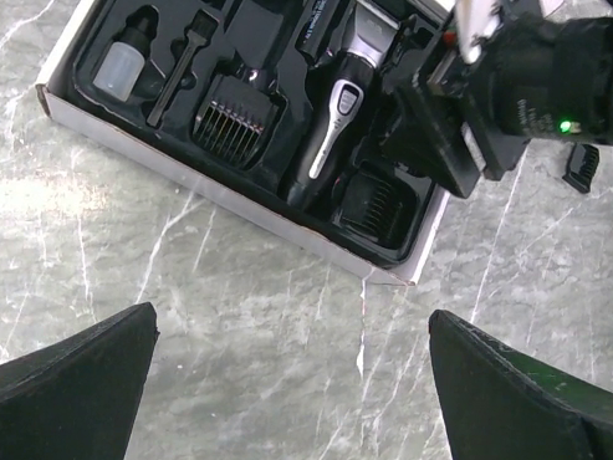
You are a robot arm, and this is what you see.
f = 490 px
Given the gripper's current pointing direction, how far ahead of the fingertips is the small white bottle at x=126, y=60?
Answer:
approx. 192 mm
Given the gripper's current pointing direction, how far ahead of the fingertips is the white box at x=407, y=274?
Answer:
approx. 140 mm
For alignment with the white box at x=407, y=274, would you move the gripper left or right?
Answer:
right
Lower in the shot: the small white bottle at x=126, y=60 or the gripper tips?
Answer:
the gripper tips
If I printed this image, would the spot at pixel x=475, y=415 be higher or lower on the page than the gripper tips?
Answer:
lower
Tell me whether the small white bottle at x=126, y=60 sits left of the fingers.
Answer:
yes
